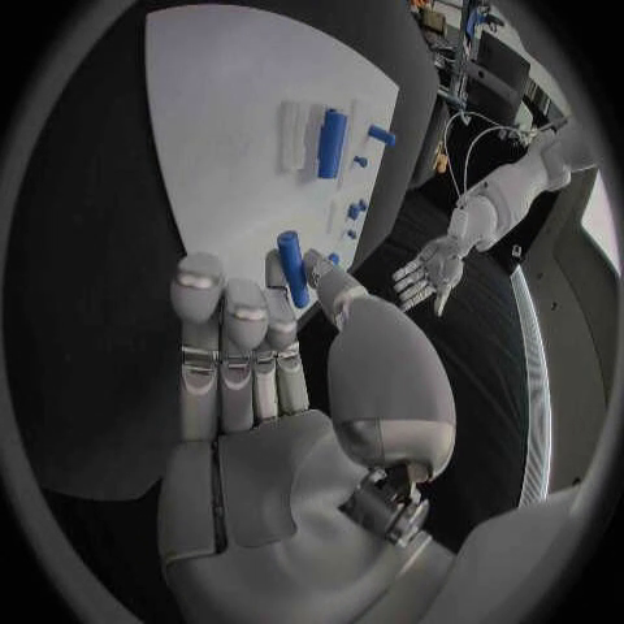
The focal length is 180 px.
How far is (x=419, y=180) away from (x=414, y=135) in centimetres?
94.5

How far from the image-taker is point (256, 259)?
200 mm

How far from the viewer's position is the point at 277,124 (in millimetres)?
128

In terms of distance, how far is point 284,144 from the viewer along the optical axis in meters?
0.14

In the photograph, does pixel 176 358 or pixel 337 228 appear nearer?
pixel 176 358

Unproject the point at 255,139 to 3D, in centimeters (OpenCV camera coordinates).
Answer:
(-4.5, -12.2, 12.4)

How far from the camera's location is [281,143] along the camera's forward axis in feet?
0.47

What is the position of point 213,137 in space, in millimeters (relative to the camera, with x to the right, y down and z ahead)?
(-71, -107, 98)

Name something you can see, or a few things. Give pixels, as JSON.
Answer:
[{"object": "peg", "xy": [291, 264]}]

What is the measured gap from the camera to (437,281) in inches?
10.85

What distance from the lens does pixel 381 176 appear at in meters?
0.36

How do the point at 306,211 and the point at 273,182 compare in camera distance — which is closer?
the point at 273,182

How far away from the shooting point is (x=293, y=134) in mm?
145

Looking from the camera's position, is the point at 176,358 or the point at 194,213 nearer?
the point at 194,213

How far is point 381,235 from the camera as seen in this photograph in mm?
670

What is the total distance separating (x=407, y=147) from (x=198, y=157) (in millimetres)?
555

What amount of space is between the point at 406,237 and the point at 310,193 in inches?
73.93

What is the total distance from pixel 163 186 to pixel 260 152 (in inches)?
3.48
